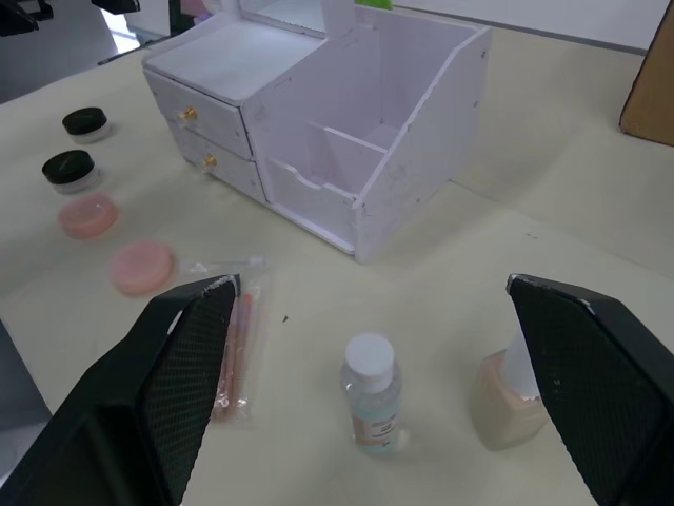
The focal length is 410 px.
Q1. Depth estimate for the spot at pixel (119, 253), please. Use a full sentence.
A1. The depth of the spot at pixel (119, 253) is 15.3 in.

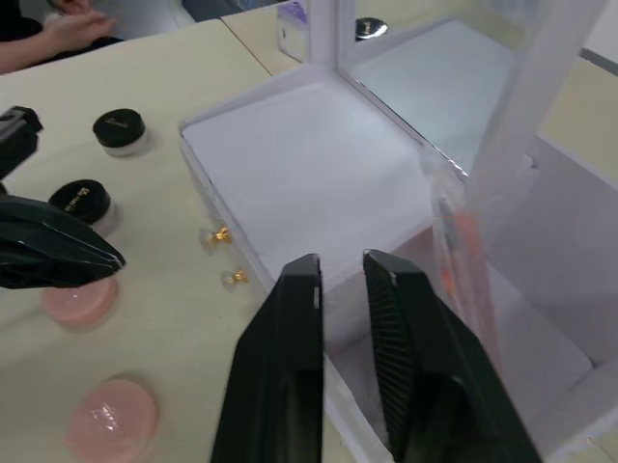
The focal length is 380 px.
Q2. Depth estimate for the spot at pixel (235, 190), please. Use a full sentence.
A2. The depth of the spot at pixel (235, 190) is 9.3 in.

